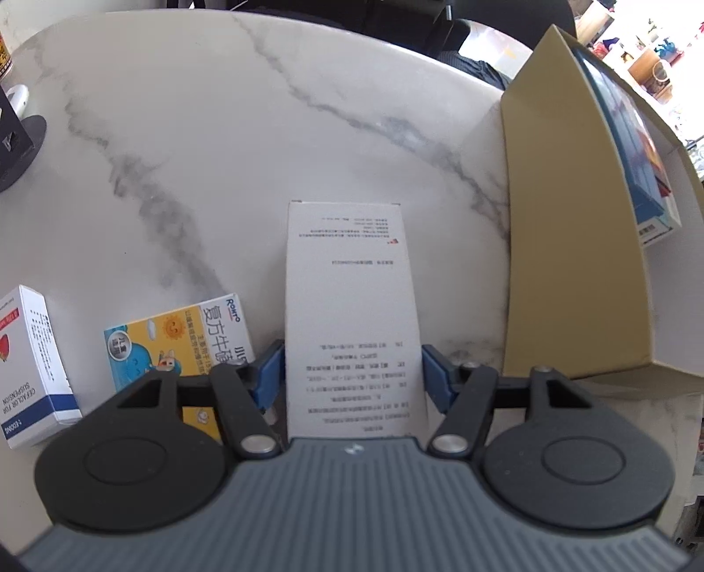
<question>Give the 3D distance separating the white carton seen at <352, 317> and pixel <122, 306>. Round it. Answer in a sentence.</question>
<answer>They're about 14 cm apart.</answer>
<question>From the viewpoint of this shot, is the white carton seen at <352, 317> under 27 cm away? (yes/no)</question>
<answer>Yes</answer>
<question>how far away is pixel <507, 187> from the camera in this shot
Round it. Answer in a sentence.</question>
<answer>It's about 26 cm away.</answer>
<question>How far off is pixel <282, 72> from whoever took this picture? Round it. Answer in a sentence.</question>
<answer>I'd estimate 24 cm.</answer>
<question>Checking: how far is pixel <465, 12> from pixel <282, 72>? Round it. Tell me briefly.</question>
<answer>Looks like 82 cm.</answer>
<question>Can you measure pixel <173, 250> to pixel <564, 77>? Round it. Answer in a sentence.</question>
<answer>My estimate is 31 cm.</answer>
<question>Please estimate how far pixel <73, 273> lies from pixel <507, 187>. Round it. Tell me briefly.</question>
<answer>Approximately 34 cm.</answer>
